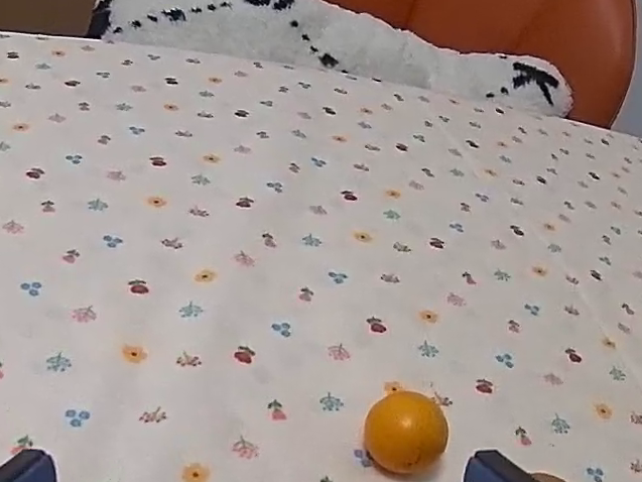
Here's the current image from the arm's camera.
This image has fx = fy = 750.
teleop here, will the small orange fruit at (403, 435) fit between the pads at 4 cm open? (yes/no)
Yes.

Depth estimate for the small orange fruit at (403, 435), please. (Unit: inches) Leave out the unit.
8.4

